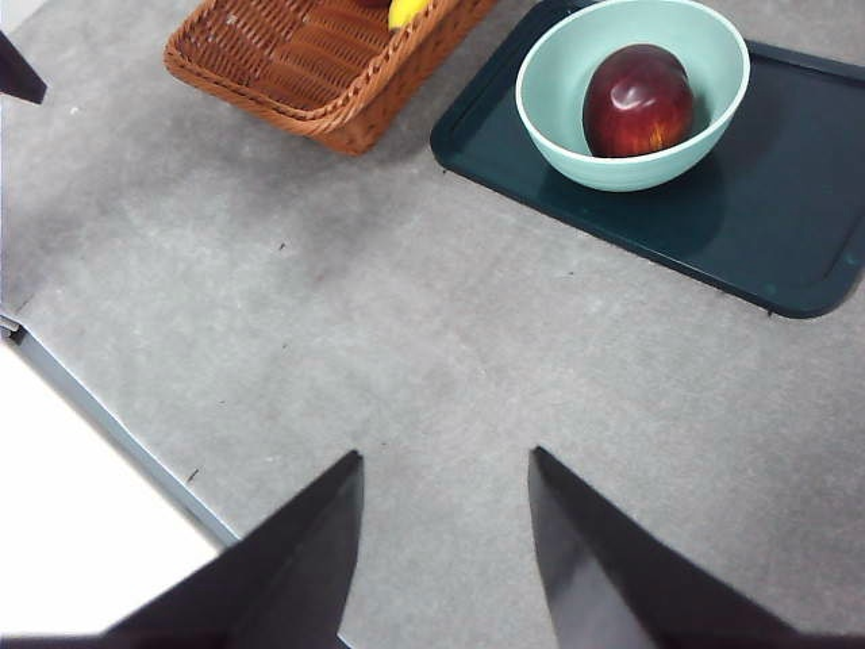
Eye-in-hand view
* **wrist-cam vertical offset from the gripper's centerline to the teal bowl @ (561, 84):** Up: 73 mm
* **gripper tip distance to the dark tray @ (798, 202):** 296 mm
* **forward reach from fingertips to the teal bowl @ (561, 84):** 293 mm
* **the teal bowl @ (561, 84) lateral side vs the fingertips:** Right
